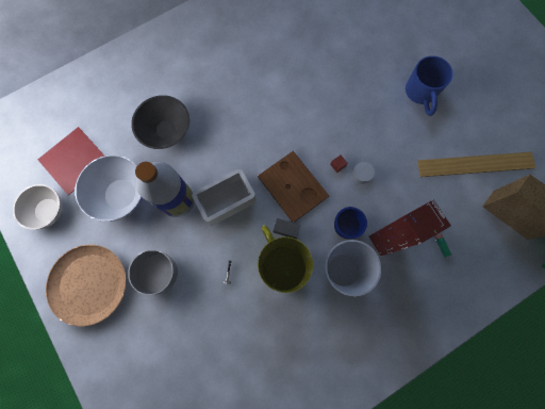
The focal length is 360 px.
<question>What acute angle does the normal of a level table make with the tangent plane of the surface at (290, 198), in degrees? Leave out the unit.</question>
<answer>90</answer>
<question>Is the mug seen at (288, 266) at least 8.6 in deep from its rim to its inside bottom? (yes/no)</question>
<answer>No</answer>
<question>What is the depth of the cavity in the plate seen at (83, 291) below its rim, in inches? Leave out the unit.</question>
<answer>0.5</answer>
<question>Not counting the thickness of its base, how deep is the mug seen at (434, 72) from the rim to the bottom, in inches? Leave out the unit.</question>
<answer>2.4</answer>
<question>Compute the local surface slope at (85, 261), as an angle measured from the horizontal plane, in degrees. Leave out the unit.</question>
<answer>1</answer>
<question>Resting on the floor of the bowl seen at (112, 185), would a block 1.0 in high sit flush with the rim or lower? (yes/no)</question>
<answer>Yes</answer>
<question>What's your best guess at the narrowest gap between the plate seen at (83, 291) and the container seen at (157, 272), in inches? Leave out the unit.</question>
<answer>0.6</answer>
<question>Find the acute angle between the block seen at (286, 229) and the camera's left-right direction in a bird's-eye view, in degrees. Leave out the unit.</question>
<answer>17</answer>
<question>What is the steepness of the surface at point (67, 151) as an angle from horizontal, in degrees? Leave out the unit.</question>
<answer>0</answer>
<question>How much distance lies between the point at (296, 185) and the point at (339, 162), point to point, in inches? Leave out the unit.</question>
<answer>3.7</answer>
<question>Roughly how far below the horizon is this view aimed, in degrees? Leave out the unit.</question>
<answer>77</answer>
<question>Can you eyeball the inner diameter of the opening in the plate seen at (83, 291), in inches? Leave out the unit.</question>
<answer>5.6</answer>
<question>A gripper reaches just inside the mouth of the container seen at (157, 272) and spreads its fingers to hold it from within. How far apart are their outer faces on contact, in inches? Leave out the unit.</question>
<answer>3.0</answer>
